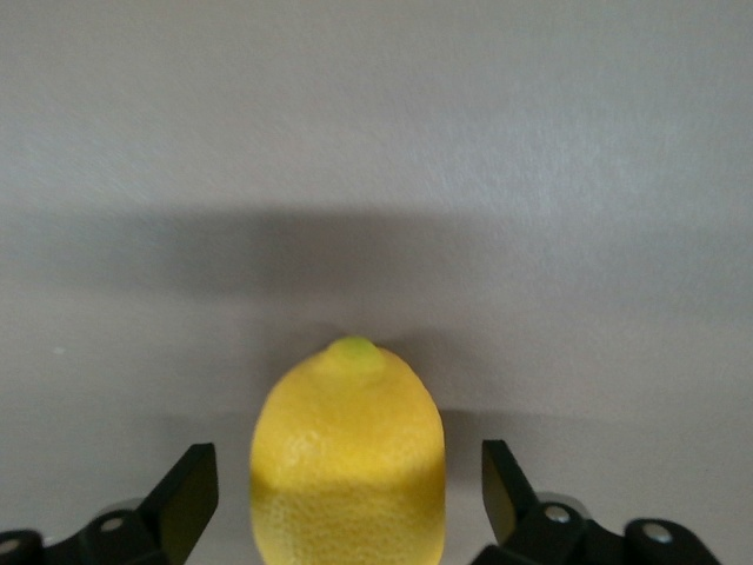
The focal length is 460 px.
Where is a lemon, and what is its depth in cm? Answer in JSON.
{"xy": [348, 441], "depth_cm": 12.3}
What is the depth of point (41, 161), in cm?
16.4
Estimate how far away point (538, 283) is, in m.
0.159
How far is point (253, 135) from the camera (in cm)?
15.8
